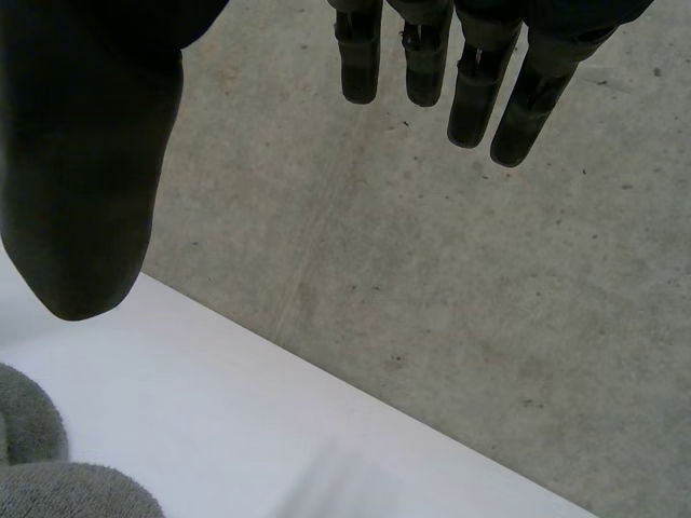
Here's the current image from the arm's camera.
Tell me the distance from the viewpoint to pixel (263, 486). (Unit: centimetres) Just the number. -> 44.1
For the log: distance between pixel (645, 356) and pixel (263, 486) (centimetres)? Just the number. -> 53.0
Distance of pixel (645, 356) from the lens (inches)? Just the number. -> 22.9
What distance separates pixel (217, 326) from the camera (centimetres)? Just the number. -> 72.5
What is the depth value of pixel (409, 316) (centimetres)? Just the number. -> 67.9
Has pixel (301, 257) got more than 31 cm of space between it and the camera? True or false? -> True.
